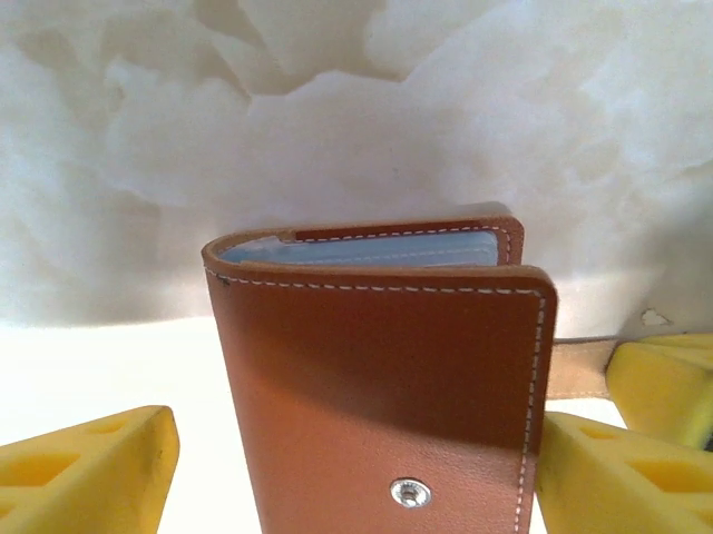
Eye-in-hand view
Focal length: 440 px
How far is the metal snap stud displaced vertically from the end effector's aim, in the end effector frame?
0.8 centimetres down
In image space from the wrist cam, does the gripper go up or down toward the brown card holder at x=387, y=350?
up
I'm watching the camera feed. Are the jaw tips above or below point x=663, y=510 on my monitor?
above
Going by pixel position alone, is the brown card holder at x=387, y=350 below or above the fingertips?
above
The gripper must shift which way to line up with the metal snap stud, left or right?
right
